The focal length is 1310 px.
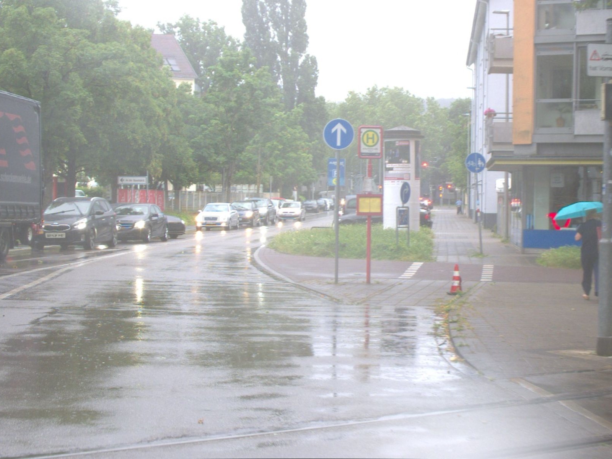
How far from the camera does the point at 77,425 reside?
9.04 meters

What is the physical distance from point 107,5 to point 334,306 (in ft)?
174

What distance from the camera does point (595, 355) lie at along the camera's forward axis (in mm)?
13793

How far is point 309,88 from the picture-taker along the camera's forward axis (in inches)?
983

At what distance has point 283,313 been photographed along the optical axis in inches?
984

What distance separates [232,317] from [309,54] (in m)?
5.17

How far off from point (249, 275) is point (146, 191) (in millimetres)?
41441

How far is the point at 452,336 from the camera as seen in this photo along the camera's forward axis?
15799mm

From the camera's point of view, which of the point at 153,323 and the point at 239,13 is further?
the point at 153,323

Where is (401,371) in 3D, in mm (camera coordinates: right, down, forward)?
(1820, 2679, 24953)

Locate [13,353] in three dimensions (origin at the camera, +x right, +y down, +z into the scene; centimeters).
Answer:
(-288, 121, 1287)

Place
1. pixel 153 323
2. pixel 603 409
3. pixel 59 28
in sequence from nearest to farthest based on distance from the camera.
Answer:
pixel 603 409 → pixel 59 28 → pixel 153 323

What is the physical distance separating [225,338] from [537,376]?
1336 cm

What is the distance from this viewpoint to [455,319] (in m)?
18.2

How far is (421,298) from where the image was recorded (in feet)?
72.4

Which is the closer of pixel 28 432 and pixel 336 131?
pixel 28 432

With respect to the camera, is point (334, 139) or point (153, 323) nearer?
point (334, 139)

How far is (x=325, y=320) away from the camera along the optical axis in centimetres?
2492

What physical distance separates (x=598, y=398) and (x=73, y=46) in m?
39.0

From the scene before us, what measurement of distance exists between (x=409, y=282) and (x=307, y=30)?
5.49 meters

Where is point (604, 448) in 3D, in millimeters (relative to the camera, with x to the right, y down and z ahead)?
(1976, 1439, 8701)

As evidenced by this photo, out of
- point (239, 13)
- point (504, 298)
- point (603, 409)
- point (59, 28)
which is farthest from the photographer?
point (59, 28)

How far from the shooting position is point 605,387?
11.5m
